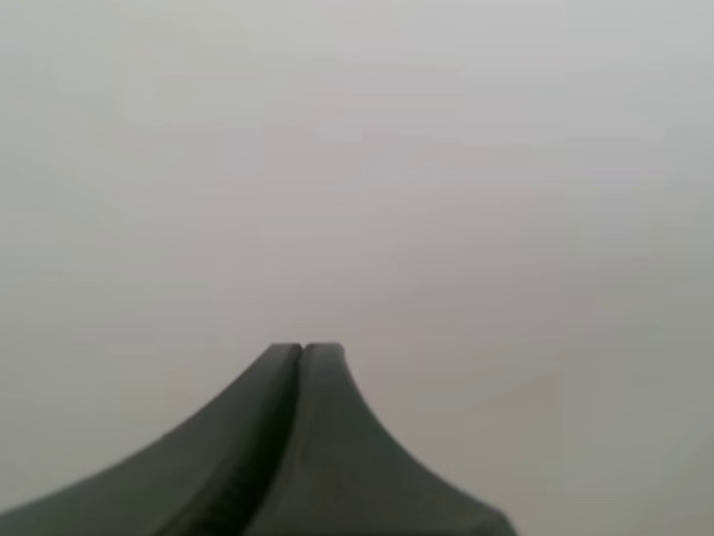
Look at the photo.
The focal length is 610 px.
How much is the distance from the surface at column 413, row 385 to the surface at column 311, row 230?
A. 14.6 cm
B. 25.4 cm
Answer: A. 14.6 cm
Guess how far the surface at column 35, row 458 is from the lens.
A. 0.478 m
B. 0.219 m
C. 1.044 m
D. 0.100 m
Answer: A. 0.478 m
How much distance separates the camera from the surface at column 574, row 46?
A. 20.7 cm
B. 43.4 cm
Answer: B. 43.4 cm
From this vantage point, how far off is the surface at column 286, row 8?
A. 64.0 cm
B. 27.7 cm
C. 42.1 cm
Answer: C. 42.1 cm
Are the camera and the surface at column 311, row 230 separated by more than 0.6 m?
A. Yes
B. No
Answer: B. No
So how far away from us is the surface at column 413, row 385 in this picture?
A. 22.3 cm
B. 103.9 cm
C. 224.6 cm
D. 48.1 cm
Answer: D. 48.1 cm
